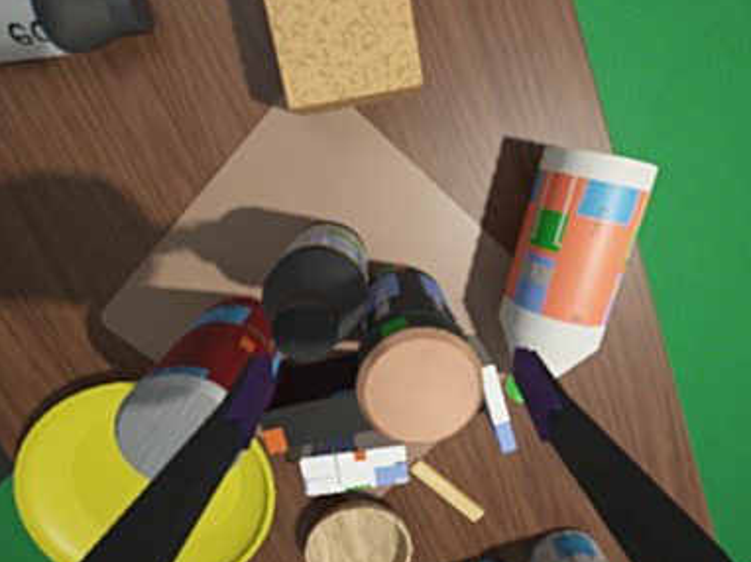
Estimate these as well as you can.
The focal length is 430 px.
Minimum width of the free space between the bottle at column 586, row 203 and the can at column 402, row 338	35 mm
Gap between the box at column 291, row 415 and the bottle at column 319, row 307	51 mm
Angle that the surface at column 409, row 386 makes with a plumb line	90 degrees
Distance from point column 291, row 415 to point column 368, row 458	76 mm
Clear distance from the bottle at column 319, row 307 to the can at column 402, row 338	6 mm
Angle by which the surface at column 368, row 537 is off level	0 degrees
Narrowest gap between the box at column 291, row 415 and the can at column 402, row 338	12 mm
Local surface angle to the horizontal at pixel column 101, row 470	0 degrees
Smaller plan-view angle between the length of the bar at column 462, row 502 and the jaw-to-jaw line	45 degrees
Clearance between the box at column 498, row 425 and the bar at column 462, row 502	67 mm
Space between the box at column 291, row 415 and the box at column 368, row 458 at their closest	26 mm
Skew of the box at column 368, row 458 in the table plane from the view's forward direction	87 degrees
